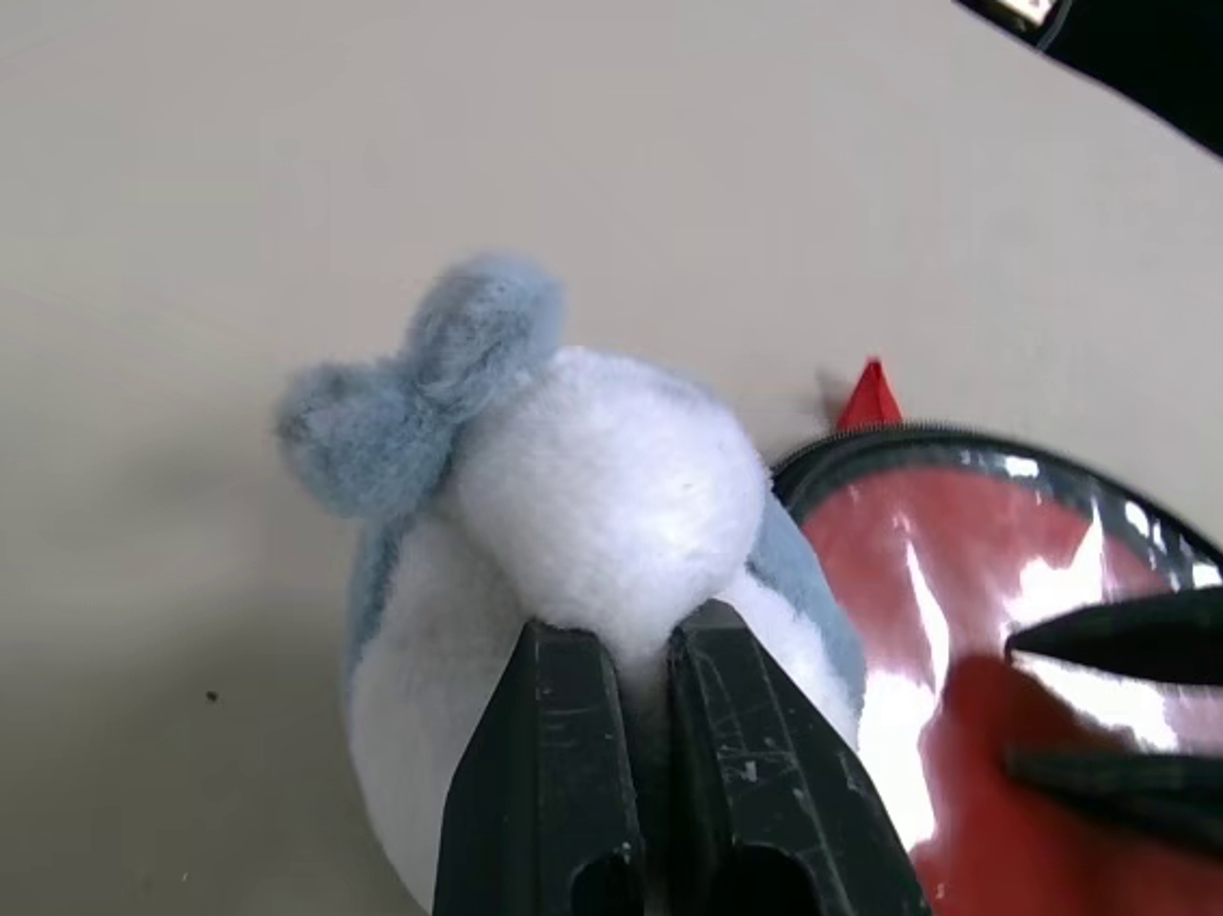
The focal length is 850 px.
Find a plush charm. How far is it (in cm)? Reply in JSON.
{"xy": [523, 476], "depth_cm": 8.9}
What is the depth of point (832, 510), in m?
0.197
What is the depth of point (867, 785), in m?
0.066
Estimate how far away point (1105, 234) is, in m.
0.361
